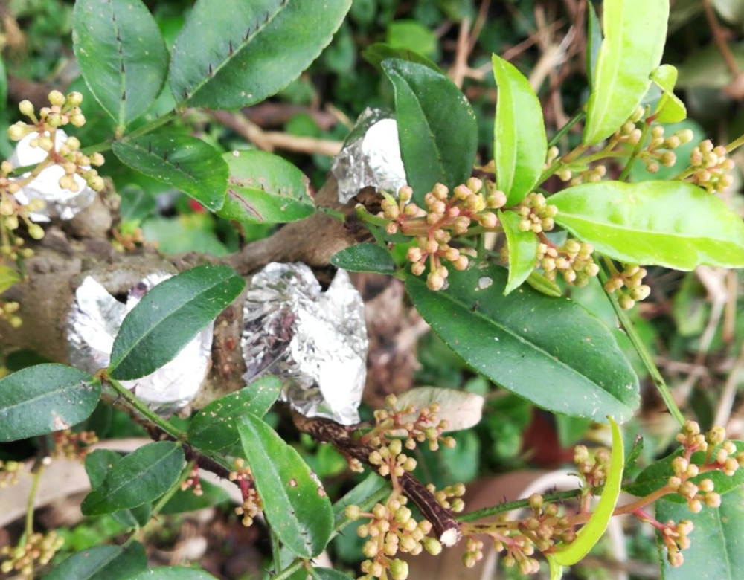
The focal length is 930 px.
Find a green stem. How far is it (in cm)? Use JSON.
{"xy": [642, 349], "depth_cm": 21.9}
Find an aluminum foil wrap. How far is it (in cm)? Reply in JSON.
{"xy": [306, 340], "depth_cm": 24.3}
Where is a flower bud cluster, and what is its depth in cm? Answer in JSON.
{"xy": [443, 224], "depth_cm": 20.3}
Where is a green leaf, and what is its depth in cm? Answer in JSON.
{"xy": [530, 343], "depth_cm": 21.0}
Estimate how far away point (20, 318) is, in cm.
26.1
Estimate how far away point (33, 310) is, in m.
0.258
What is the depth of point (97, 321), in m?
0.238
